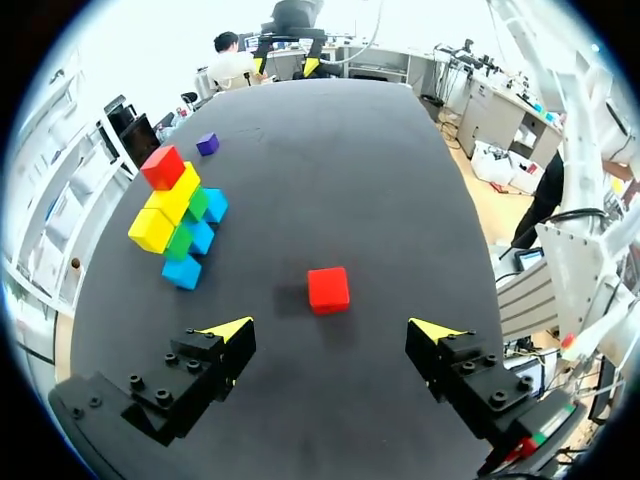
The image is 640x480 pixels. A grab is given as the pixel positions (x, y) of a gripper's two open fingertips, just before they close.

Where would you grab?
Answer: [[299, 298], [358, 290]]

